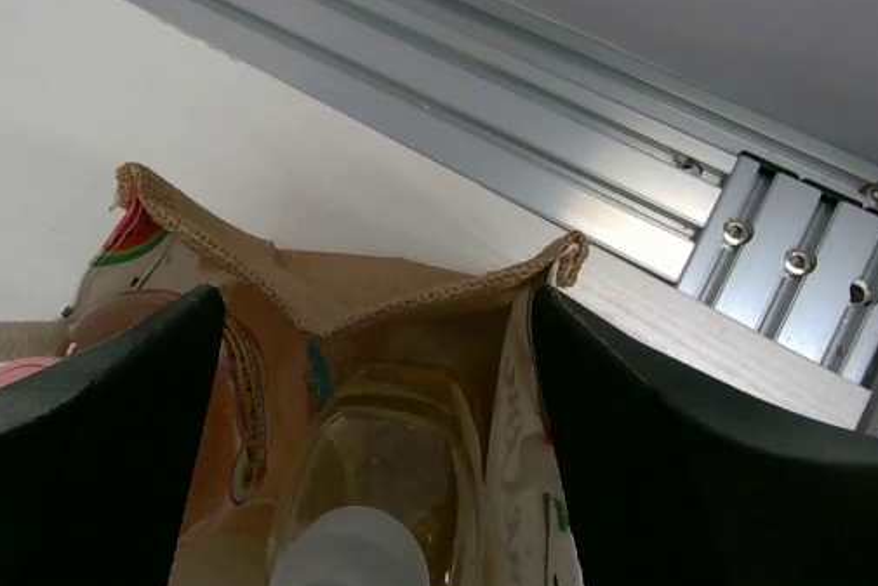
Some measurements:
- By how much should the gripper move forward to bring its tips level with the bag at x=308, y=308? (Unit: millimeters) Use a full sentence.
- Along the tool axis, the bag at x=308, y=308 sits beyond the tool tip by 7 mm.
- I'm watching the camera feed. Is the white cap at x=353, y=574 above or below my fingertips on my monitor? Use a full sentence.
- The white cap at x=353, y=574 appears below the fingertips in the image.
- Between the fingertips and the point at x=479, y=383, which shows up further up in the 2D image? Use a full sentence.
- In the 2D image, the fingertips appear further up.
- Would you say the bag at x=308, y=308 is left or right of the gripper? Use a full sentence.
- From the hand's current position, the bag at x=308, y=308 is to the left.
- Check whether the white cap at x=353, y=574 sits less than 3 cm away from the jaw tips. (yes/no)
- no
